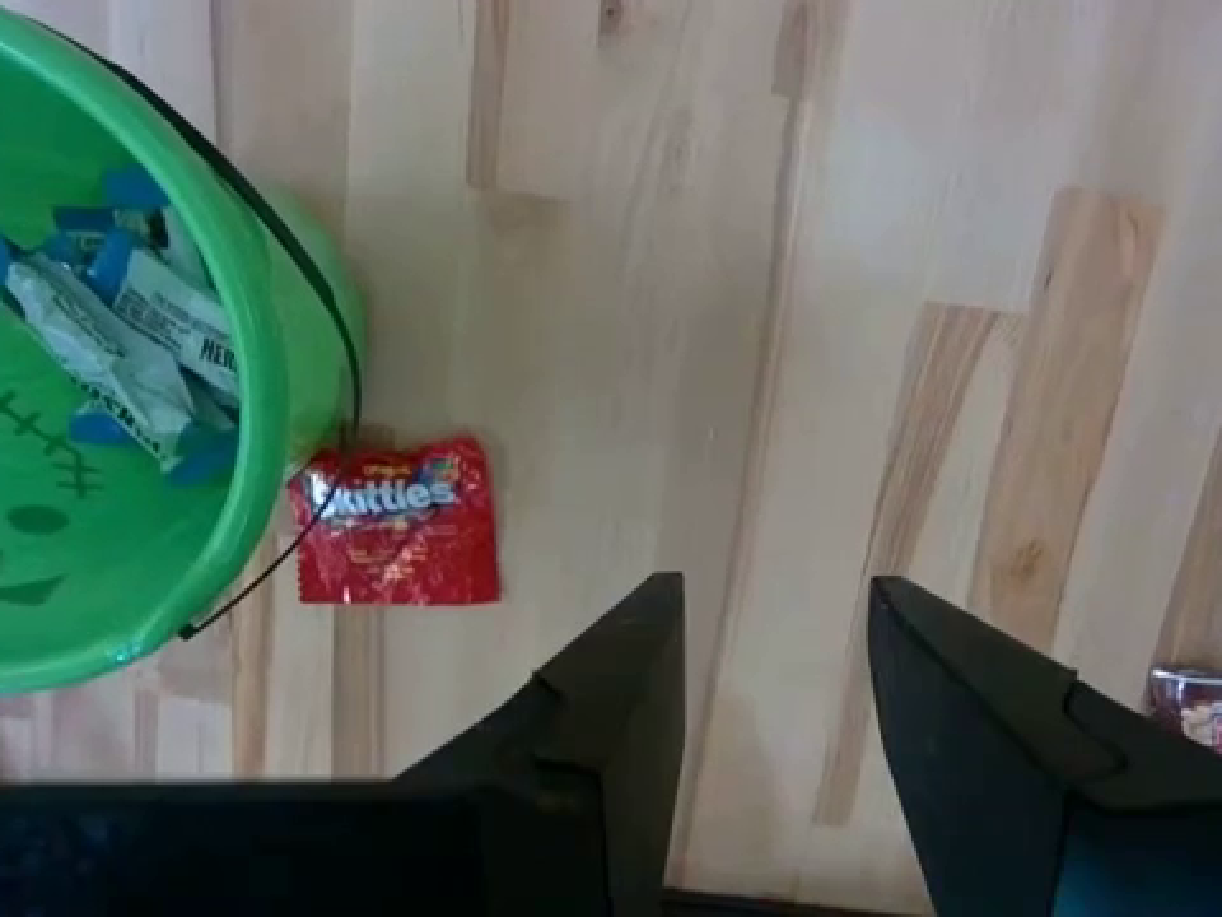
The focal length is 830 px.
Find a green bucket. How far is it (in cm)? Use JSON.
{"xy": [36, 485], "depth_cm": 27.5}
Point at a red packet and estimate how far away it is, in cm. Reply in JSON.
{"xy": [395, 520], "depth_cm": 33.1}
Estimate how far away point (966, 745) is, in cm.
7.5
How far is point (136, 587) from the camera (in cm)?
23.6
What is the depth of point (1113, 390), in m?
0.324
